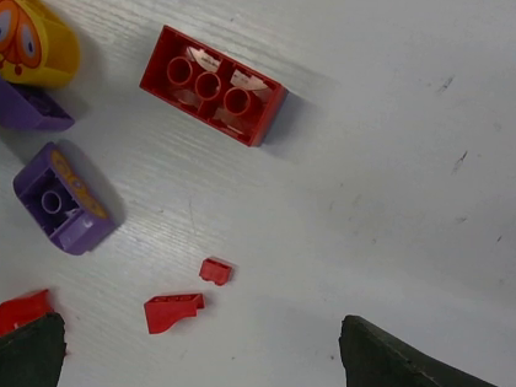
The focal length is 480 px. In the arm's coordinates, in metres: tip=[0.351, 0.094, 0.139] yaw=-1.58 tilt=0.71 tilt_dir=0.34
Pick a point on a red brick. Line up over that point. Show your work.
Red brick: pixel (210, 83)
Spot straight below the gripper: (276, 251)
Gap right in the picture ≈ -0.030 m
Gap up in the picture ≈ 0.086 m
Picture right, in the arm's axes = (cos(yaw), sin(yaw)) = (cos(-1.58), sin(-1.58)) = (-0.009, -1.000)
Picture up, in the arm's axes = (-sin(yaw), cos(yaw)) = (1.000, -0.009)
Move = gap right × picture right + gap up × picture up = -0.030 × (-0.009, -1.000) + 0.086 × (1.000, -0.009) = (0.086, 0.029) m
Target = tip + move = (0.351, 0.094) + (0.086, 0.029) = (0.437, 0.123) m
Length of the move = √(0.086² + 0.029²) = 0.091 m
Lined up already (within 0.02 m)? 0.091 ≥ 0.02, so no
